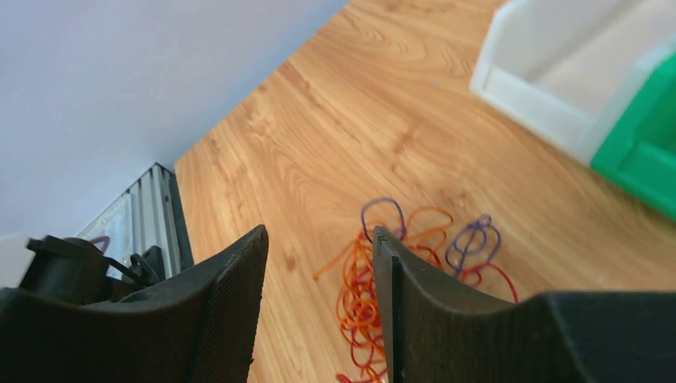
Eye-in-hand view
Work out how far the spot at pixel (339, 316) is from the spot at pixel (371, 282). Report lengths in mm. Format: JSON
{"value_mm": 41}
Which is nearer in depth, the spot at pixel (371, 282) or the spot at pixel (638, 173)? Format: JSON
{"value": "spot at pixel (638, 173)"}
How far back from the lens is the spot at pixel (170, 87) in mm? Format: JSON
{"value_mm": 570}
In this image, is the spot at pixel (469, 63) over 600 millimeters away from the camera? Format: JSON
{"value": false}
